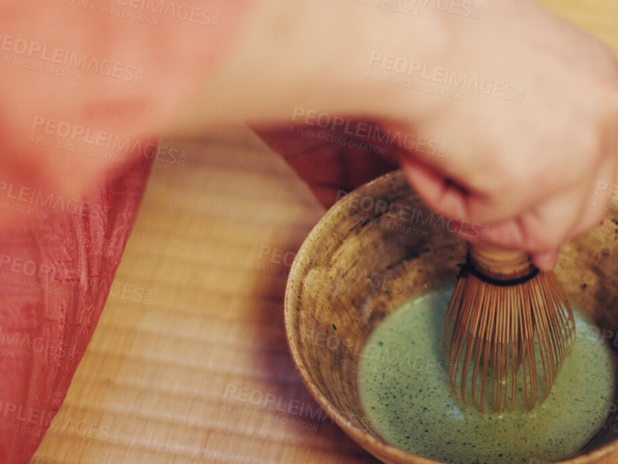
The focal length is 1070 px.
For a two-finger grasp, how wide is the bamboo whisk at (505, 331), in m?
0.056

